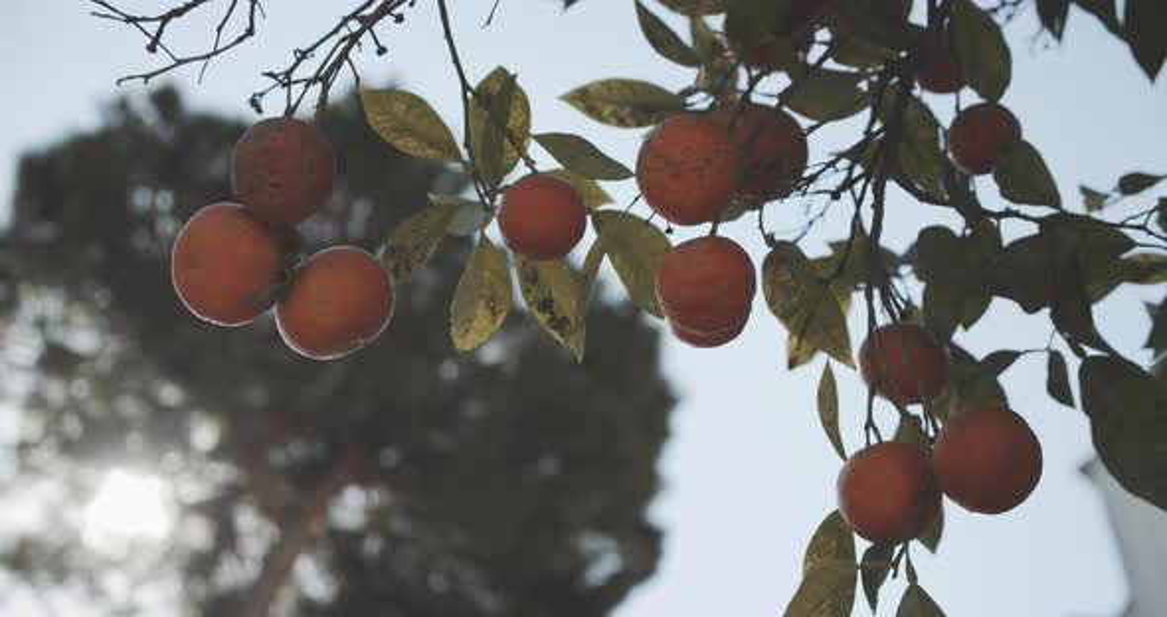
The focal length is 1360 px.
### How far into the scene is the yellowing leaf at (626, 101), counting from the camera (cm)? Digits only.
88.8

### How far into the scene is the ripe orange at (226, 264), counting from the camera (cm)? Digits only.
72.7

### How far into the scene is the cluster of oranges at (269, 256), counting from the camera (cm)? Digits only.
74.2

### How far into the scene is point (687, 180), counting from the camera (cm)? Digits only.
73.7

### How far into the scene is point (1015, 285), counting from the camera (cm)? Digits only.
74.4

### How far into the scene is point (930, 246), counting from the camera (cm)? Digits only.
79.4

